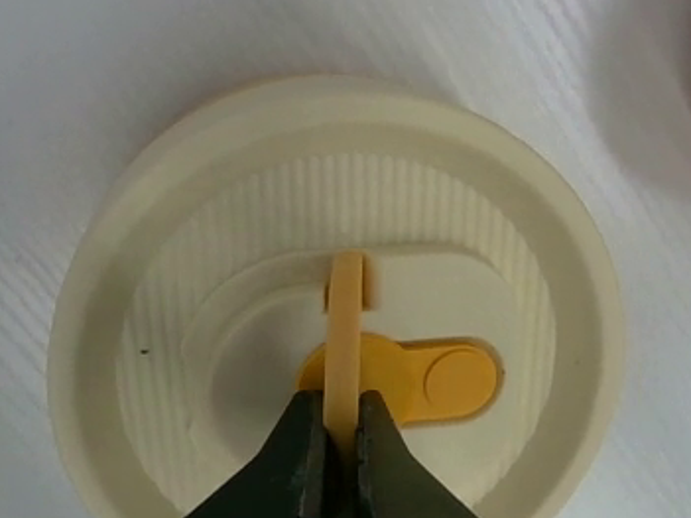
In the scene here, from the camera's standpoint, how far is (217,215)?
0.487 ft

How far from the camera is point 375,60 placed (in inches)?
7.65

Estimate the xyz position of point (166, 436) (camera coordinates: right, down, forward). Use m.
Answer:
(-0.038, 0.037, 0.158)

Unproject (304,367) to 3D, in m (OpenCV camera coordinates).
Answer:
(-0.008, 0.022, 0.152)

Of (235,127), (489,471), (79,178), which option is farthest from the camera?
(79,178)

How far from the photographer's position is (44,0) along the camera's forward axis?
18.0cm

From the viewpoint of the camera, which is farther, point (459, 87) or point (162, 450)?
point (459, 87)

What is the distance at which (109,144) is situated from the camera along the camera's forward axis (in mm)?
189

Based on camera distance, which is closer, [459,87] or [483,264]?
[483,264]

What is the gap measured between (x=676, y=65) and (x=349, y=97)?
10.8cm

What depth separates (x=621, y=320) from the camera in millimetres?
165

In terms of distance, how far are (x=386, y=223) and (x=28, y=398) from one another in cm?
11.5

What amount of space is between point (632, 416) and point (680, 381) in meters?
0.02

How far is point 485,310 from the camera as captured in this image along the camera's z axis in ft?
0.52

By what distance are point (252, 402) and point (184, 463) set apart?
2.2 cm

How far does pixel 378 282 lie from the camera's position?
0.15 m

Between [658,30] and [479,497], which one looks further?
[658,30]

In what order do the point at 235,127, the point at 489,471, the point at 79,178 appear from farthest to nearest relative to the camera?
the point at 79,178 > the point at 489,471 > the point at 235,127

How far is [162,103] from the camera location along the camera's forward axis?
7.46 inches

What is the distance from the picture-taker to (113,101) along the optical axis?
18.7 centimetres

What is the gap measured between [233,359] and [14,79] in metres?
0.09

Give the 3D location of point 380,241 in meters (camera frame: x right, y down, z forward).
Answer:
(0.007, -0.003, 0.154)

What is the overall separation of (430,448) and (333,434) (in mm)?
45
